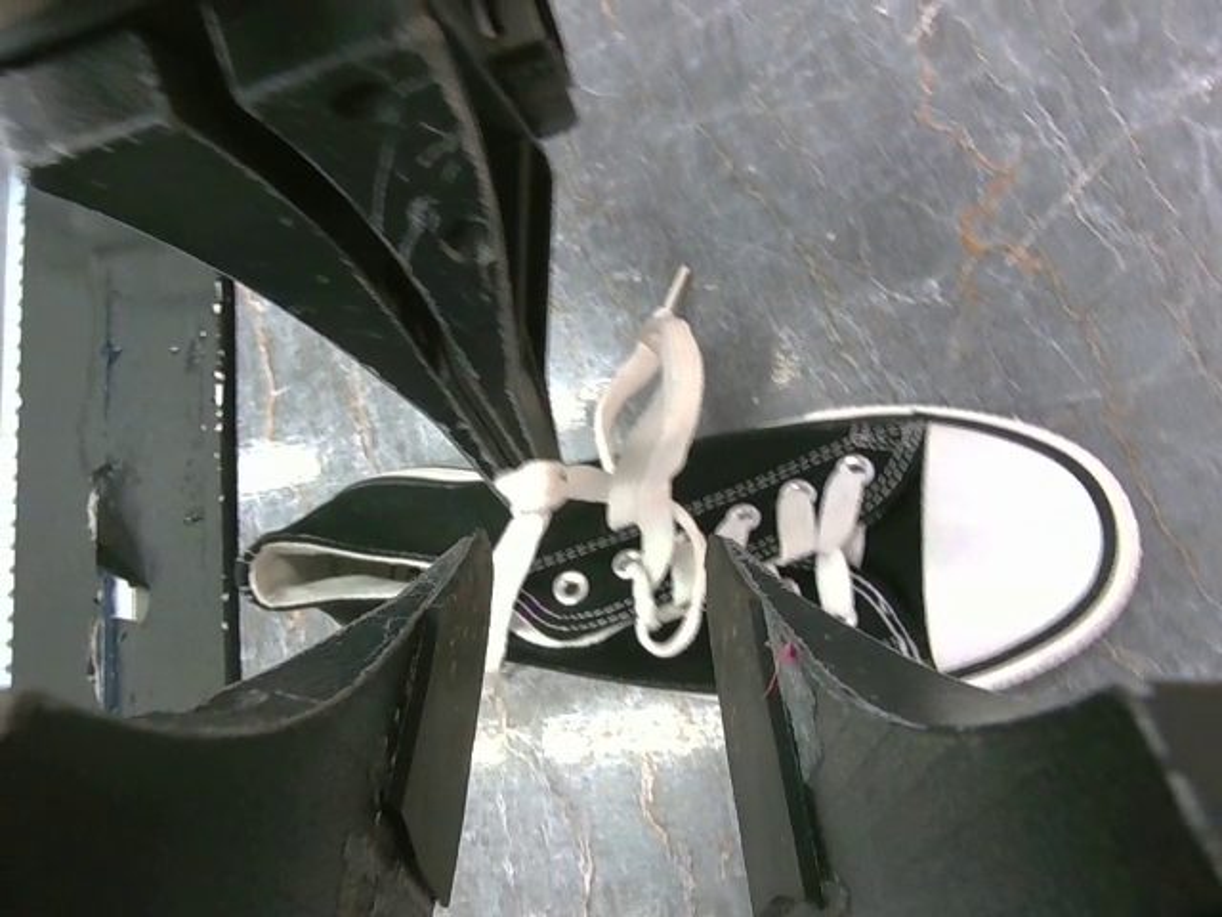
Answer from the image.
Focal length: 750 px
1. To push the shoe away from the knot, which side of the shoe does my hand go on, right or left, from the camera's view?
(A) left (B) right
(A) left
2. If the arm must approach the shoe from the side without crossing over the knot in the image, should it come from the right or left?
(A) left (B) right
(B) right
